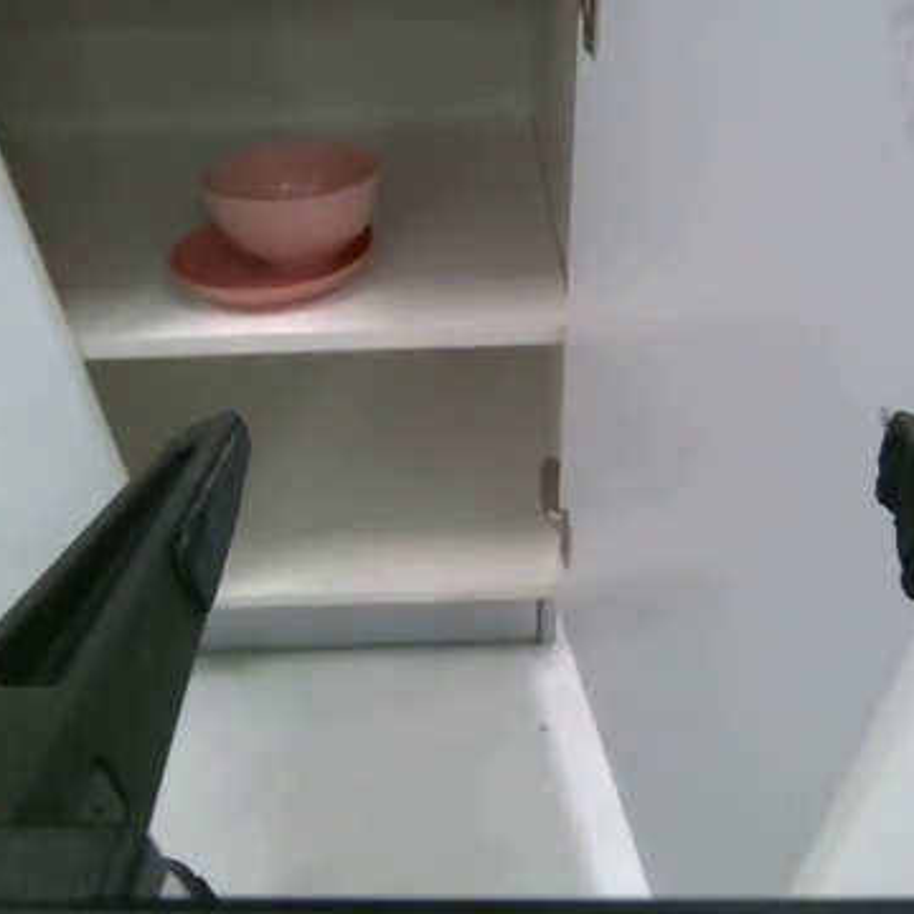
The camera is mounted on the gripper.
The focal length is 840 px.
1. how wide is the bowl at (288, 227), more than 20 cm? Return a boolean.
False
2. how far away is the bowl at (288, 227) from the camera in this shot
It's about 62.0 cm away.
